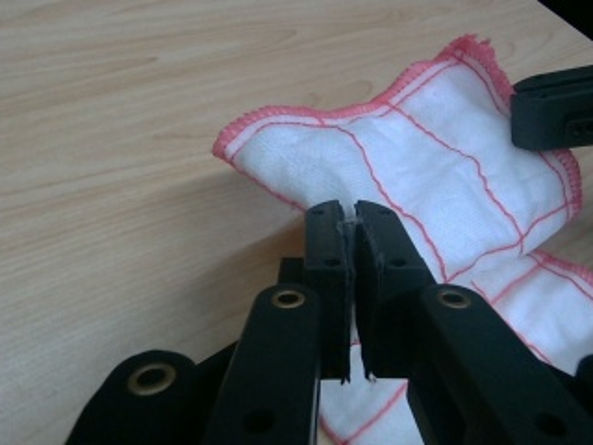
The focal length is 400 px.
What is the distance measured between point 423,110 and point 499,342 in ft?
0.373

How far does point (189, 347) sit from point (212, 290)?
0.078 feet

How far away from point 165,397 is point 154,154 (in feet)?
0.513

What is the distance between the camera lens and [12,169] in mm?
175

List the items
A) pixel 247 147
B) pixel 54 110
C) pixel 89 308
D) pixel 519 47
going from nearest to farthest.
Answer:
1. pixel 247 147
2. pixel 89 308
3. pixel 54 110
4. pixel 519 47

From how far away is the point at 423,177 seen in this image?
0.139 metres

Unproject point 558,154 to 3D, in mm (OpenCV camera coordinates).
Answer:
(109, -28, 162)

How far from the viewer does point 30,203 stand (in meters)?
0.168

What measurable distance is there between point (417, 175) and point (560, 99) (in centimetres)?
6.1

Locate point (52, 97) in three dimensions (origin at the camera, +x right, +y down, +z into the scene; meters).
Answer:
(-0.120, -0.062, 0.201)

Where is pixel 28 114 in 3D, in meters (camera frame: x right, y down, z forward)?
(-0.126, -0.051, 0.193)

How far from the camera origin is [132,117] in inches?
8.03

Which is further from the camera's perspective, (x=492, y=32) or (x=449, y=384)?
(x=492, y=32)

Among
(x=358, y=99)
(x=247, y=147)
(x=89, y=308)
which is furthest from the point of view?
(x=358, y=99)

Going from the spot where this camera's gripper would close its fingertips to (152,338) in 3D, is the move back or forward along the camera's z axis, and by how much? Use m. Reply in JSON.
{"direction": "forward", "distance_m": 0.034}

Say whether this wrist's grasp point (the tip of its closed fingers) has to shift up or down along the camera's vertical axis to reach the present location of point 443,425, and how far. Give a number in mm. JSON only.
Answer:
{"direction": "down", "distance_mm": 24}

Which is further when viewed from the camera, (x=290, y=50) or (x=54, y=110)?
(x=290, y=50)

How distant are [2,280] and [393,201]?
142mm

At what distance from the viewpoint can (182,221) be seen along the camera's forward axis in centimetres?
17.6

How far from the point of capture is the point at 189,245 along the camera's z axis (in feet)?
0.561

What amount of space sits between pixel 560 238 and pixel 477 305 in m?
0.188

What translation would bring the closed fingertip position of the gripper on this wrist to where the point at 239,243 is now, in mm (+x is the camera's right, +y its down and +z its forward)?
(-38, 2, 63)

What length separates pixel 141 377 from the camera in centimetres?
6.1

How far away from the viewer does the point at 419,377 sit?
72mm

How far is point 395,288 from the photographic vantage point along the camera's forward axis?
0.243 feet

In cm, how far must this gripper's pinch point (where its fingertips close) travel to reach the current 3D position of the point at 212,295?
7.0

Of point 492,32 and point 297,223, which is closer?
point 297,223
